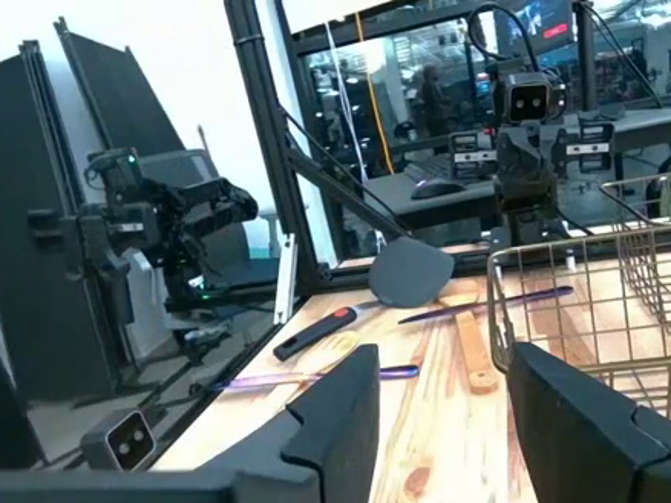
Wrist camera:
Euclidean distance, fingertips → the pale wooden handle? Roughly is fine. Tell me briefly.
Answer:
Roughly 0.38 meters.
